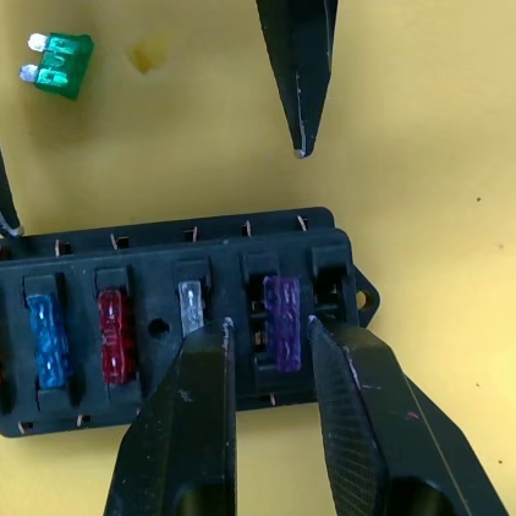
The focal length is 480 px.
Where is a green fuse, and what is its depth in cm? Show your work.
Position in the image: (60, 62)
Opposite edges: (47, 90), (64, 33)
Size in pixels = √((64 - 47)² + (90 - 33)²) = 59 px
Real size ≈ 1.7 cm
Depth = focal length · real size / size in pixels = 480 · 1.7 / 59 = 13.8 cm
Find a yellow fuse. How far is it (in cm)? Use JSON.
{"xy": [149, 53], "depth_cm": 14.1}
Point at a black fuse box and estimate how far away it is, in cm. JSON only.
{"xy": [159, 320], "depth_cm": 10.8}
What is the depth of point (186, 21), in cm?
14.2
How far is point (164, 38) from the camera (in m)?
0.14
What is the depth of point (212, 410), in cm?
6.7
